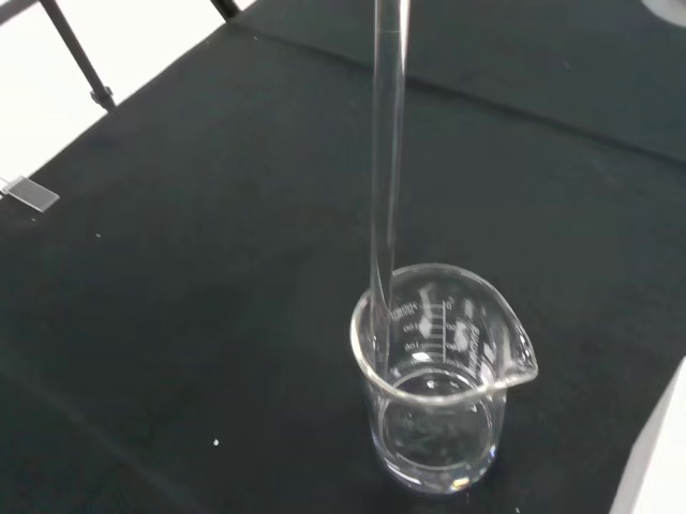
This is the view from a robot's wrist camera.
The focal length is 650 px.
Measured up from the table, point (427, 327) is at 5.6 cm.
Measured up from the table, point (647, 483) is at 8.2 cm.
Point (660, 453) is 8.2 cm above the table.
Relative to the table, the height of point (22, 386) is 0.0 cm.
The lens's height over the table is 32.8 cm.
